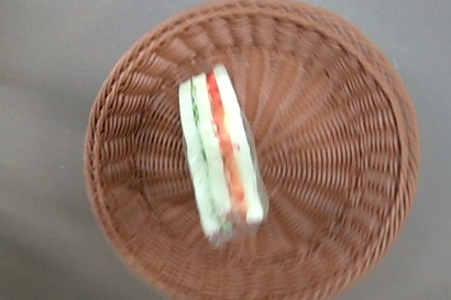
If I push the reddish-brown wicker basket at <333, 129> from its right side, will it move away from the centre or toward the centre of the photo? Answer: toward the centre
After turning this image 90 degrees to the left, is the reddish-brown wicker basket at <333, 129> in the bottom or top half? Answer: top
